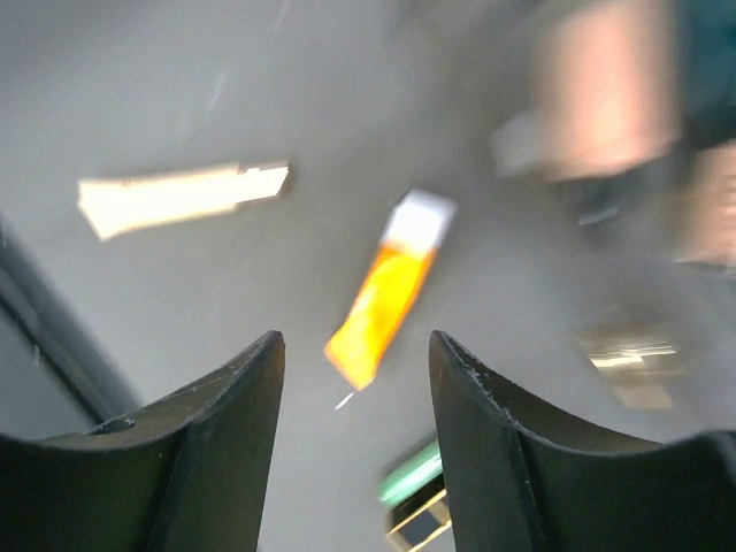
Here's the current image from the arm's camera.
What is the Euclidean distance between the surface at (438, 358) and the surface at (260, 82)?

Around 21.2 cm

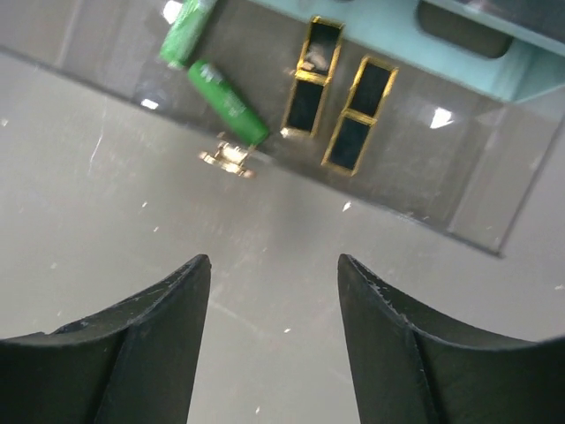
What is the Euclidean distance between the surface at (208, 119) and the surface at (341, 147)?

Around 10.2 cm

